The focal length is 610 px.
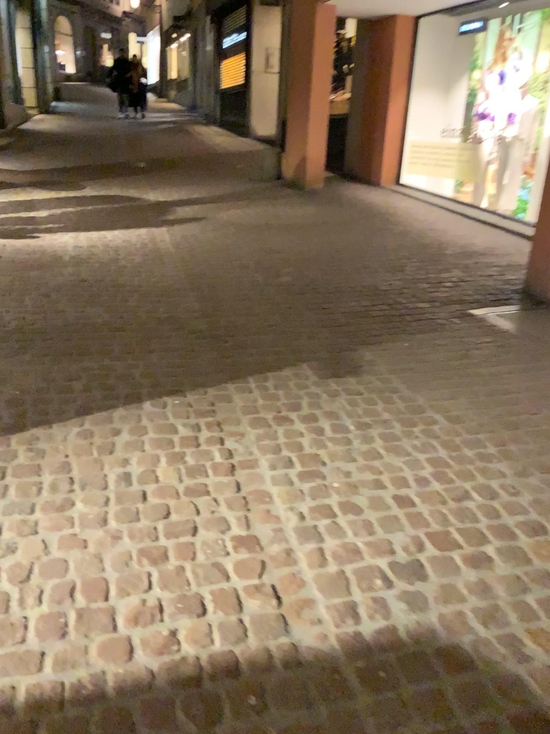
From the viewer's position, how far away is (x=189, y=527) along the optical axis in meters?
2.03

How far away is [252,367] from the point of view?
3234 mm

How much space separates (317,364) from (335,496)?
117 cm

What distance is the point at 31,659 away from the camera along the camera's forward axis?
5.01ft

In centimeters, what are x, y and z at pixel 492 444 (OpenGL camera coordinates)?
(94, -37, -263)

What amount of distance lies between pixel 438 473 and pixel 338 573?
0.73 metres

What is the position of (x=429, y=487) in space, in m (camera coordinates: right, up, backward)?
(0.59, -0.49, -2.32)

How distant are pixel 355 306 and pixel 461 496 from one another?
2148mm

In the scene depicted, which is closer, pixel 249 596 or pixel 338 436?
pixel 249 596

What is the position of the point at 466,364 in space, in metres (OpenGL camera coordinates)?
(1.08, -0.03, -3.41)

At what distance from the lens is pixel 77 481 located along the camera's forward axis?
2.22 m

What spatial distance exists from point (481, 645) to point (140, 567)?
100cm

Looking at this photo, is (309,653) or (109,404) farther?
(109,404)

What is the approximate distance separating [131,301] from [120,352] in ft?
2.81

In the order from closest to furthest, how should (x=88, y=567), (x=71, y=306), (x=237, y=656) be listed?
(x=237, y=656)
(x=88, y=567)
(x=71, y=306)

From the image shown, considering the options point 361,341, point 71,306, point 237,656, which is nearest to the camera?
point 237,656

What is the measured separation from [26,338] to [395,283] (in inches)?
109

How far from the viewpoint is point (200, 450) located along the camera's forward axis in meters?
2.47

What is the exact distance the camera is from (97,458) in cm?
236

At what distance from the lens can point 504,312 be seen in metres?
4.27

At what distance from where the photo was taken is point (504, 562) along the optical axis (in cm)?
197

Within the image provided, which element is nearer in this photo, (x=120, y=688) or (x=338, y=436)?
(x=120, y=688)

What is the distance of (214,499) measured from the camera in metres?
2.19
